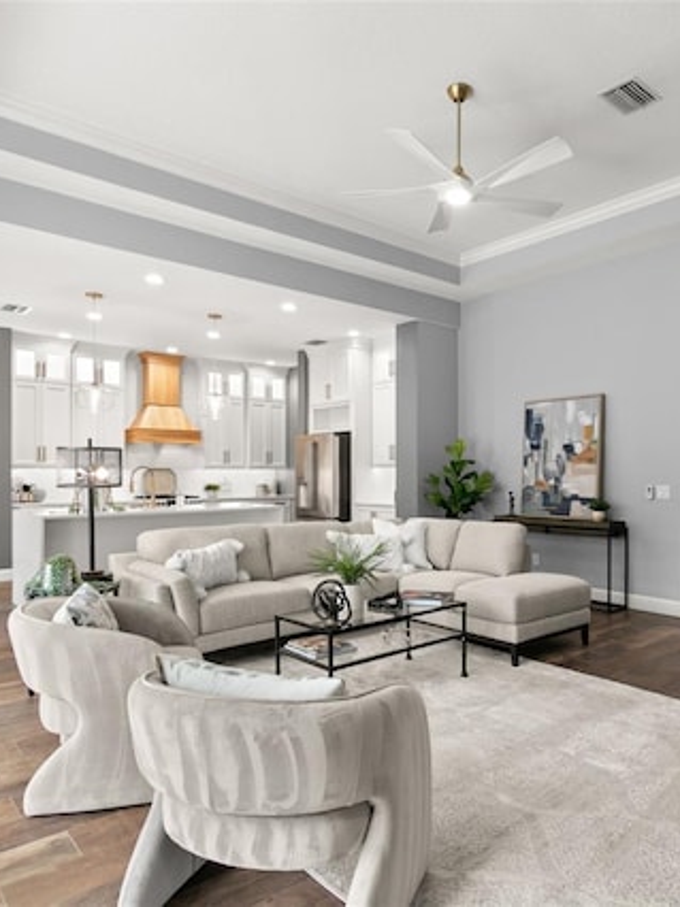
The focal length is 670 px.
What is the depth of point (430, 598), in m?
4.482
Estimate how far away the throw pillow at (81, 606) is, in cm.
264.8
